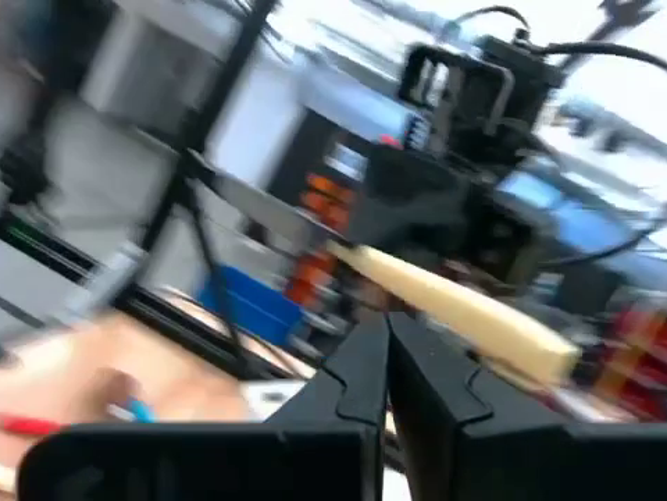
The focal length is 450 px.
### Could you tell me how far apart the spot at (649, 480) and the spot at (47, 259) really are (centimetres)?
approx 90.3 centimetres

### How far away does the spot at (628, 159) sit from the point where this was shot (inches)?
The depth is 147.1 inches.

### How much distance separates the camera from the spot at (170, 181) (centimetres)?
Close to 70.3 centimetres.

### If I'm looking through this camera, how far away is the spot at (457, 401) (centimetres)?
That's 6.3 centimetres.

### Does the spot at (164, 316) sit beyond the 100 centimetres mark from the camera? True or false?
false

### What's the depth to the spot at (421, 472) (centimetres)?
About 7.6 centimetres.

